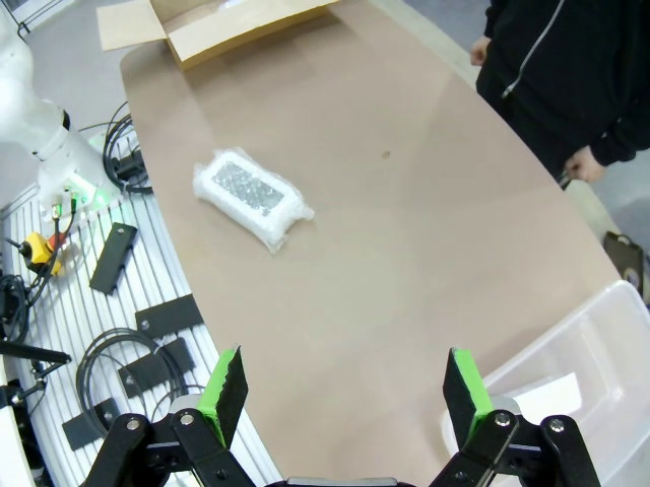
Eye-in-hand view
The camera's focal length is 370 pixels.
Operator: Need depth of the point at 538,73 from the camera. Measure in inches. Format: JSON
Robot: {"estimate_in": 20.2}
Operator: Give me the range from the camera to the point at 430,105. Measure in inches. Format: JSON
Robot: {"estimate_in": 19.4}
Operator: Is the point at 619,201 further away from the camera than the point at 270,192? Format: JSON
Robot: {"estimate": true}
